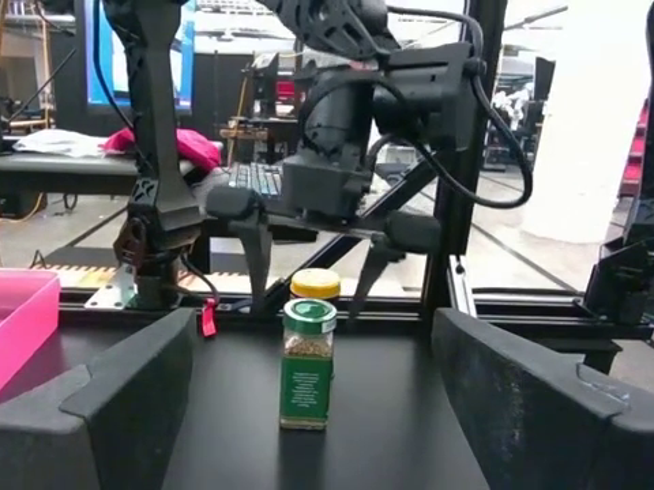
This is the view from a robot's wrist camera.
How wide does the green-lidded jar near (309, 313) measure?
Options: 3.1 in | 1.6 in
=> 1.6 in
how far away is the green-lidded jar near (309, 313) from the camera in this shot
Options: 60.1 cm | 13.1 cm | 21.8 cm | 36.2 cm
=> 36.2 cm
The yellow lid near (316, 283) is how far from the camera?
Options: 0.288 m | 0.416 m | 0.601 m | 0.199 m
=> 0.416 m
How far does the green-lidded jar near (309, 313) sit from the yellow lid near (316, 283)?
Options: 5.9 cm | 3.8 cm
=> 5.9 cm
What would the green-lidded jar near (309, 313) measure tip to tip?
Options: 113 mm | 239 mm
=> 113 mm
